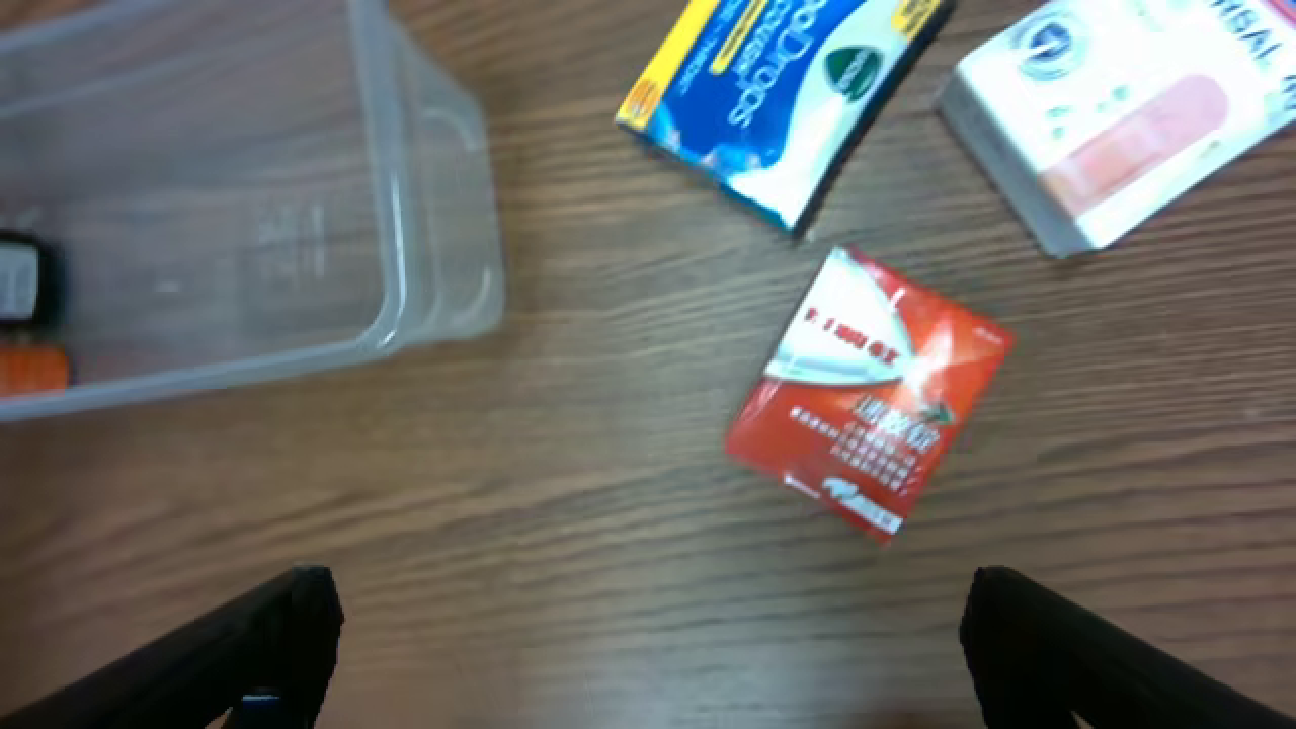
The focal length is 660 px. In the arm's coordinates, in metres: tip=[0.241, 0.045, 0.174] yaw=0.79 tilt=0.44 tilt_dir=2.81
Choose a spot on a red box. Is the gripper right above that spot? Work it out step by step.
Red box: at (887, 357)
Spot straight below the gripper: (726, 442)
Error right in the image: about 0.057 m
Error up in the image: about 0.033 m
Image right, in the arm's axes = (cos(yaw), sin(yaw)) = (cos(0.79), sin(0.79)) = (0.704, 0.710)
Image up, in the arm's axes = (-sin(yaw), cos(yaw)) = (-0.710, 0.704)
Move = error right * image right + error up * image up = 0.057 * (0.704, 0.710) + 0.033 * (-0.710, 0.704) = (0.017, 0.064) m
Target = tip + move = (0.241, 0.045) + (0.017, 0.064) = (0.258, 0.109) m
Distance to move = sqrt(0.017^2 + 0.064^2) = 0.066 m
Lined up (within 0.02 m)? 0.066 >= 0.02, so no
